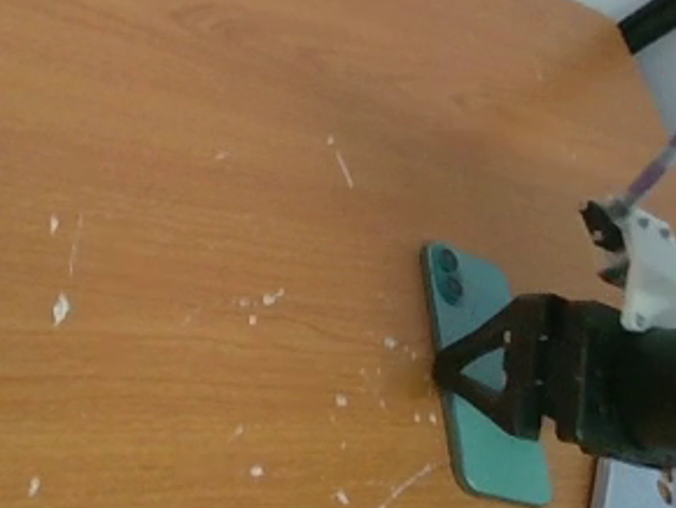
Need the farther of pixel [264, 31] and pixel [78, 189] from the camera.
pixel [264, 31]
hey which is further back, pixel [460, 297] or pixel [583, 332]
pixel [460, 297]
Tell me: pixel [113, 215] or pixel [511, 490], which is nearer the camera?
pixel [113, 215]
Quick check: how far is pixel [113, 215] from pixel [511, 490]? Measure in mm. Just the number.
256
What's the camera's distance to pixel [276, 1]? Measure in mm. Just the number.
565
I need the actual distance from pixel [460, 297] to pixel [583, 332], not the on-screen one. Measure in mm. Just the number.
124
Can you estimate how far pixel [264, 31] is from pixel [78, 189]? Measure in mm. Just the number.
196
